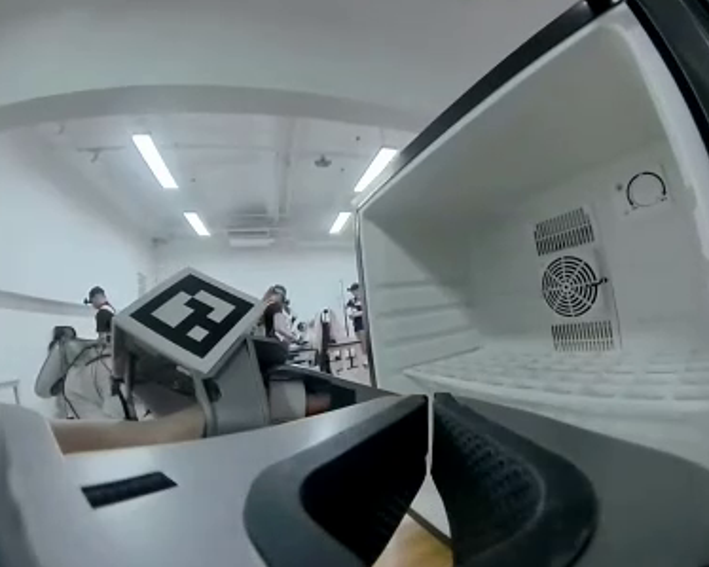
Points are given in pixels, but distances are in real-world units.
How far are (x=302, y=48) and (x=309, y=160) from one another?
2.349 m

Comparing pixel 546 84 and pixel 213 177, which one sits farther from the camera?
pixel 213 177

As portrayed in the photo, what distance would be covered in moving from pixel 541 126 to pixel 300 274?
537.3 cm

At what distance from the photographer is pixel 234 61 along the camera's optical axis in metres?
1.195

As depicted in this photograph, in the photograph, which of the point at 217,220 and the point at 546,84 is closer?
the point at 546,84

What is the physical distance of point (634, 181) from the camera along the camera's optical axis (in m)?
0.204

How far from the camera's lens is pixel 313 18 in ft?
4.286

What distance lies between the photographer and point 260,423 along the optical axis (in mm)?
130

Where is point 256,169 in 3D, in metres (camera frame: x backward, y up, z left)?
(-3.746, 1.490, 1.366)

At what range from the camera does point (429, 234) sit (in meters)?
0.428

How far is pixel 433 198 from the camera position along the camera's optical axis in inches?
12.94

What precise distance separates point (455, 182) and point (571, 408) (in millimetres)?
248

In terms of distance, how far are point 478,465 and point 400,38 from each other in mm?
2107

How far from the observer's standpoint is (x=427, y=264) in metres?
0.425

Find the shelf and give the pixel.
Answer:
[582,378]

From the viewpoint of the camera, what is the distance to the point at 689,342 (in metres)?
0.164

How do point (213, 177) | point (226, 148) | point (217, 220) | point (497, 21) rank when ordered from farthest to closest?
point (217, 220) > point (213, 177) > point (226, 148) > point (497, 21)

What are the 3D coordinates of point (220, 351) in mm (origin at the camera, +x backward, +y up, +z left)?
(-140, -33, 65)
